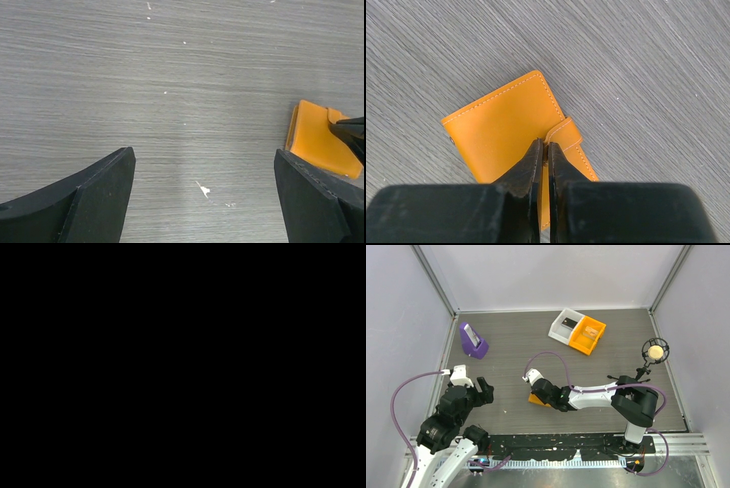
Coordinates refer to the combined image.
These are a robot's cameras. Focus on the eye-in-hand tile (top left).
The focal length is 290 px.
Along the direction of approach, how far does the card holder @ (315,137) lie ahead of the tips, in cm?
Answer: Approximately 13.6 centimeters
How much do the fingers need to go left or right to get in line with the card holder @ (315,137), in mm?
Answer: 138 millimeters to the right
